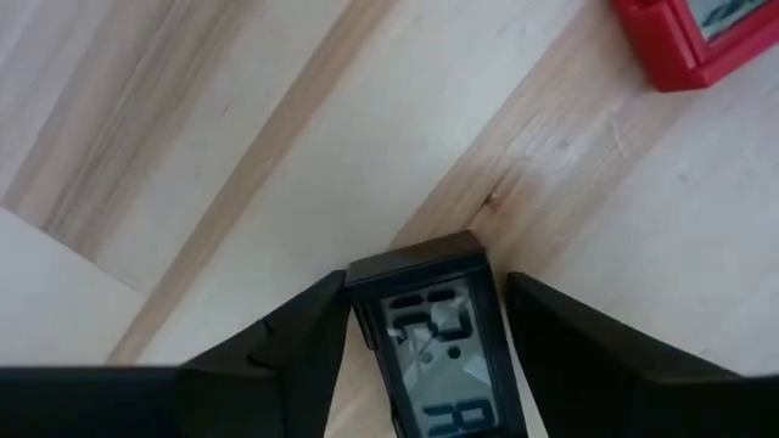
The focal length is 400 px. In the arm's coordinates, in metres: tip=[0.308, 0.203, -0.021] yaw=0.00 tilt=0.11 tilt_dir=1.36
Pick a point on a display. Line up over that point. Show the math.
Display: at (432, 335)
Spot straight below the gripper: (428, 289)
Gap right in the image: about -0.002 m
Gap up in the image: about 0.002 m
Image right, in the arm's axes = (cos(yaw), sin(yaw)) = (cos(0.00), sin(0.00)) = (1.000, 0.000)
Image up, in the arm's axes = (-sin(yaw), cos(yaw)) = (0.000, 1.000)
Move = gap right * image right + gap up * image up = -0.002 * (1.000, 0.000) + 0.002 * (0.000, 1.000) = (-0.002, 0.002) m
New position = tip + move = (0.308, 0.203) + (-0.002, 0.002) = (0.306, 0.205) m
Distance to move = sqrt((-0.002)^2 + 0.002^2) = 0.003 m
Lined up before moving (within 0.02 m)? 0.003 < 0.02, so yes
